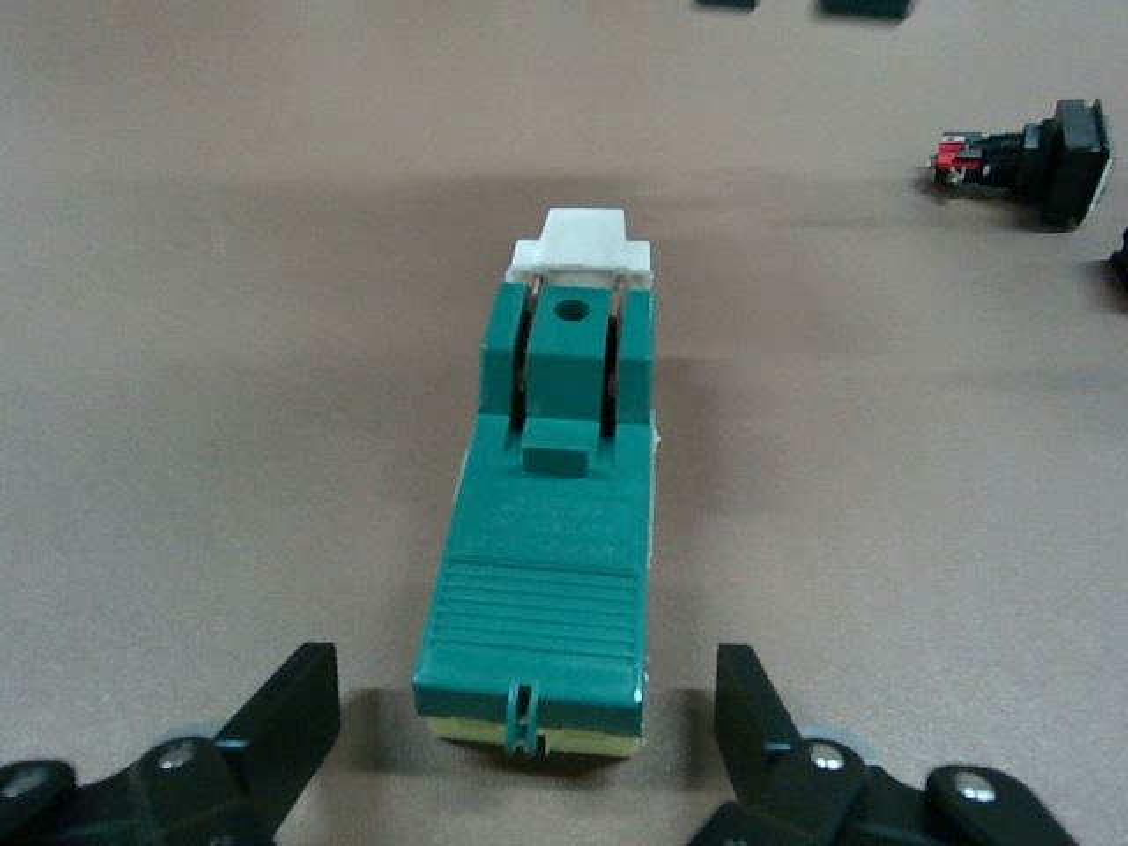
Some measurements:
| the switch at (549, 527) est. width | 1.7 inches |
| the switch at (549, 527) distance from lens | 5.7 inches |
